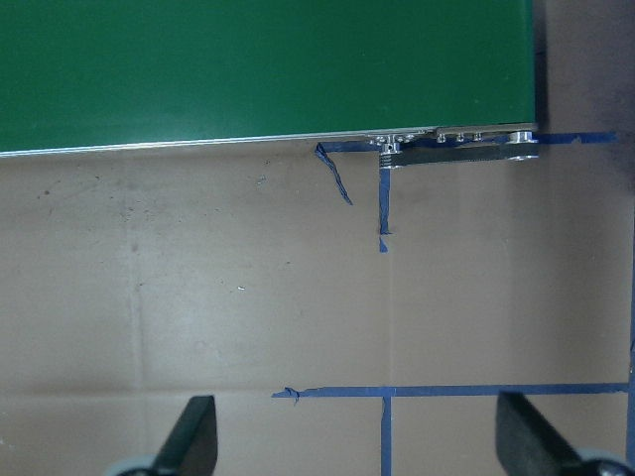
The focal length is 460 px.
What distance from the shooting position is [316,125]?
1.202ft

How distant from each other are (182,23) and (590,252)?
41.9 cm

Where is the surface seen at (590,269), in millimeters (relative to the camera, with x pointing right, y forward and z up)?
(256, 438, -33)

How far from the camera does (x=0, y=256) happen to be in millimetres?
459

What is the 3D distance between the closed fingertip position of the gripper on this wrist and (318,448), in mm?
341

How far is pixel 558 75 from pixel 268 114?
27.2 cm

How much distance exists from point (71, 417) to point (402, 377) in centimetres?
34.1

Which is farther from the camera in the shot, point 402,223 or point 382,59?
point 402,223

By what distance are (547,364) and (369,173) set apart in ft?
0.836

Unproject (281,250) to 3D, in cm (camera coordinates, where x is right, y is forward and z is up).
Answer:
(-4.1, 44.8, -1.5)

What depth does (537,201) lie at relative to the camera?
434 mm

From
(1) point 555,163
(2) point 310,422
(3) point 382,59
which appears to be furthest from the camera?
(2) point 310,422

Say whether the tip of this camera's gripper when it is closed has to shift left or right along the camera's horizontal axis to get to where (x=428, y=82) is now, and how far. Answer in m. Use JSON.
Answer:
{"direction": "right", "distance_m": 0.072}

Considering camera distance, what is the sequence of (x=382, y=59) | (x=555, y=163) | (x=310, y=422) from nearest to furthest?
(x=382, y=59) < (x=555, y=163) < (x=310, y=422)

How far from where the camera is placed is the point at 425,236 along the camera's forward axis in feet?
1.448

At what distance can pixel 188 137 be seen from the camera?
1.221ft

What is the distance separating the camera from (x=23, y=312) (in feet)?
1.519

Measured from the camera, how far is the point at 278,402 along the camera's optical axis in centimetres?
46.1

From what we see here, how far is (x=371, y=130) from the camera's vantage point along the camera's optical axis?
36.5cm

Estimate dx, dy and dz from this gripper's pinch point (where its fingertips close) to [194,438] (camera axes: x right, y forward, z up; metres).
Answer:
(-0.045, -0.038, 0.006)

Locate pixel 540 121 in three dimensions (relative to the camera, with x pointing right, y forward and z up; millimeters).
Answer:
(202, 427, 106)

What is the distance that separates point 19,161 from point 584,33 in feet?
1.813

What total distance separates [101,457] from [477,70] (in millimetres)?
515

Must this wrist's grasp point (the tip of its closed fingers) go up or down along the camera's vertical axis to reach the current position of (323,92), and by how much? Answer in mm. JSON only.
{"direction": "up", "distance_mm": 173}

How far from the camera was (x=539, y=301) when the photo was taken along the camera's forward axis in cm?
44.2

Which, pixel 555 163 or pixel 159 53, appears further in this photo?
pixel 555 163

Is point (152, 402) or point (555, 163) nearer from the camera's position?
point (555, 163)
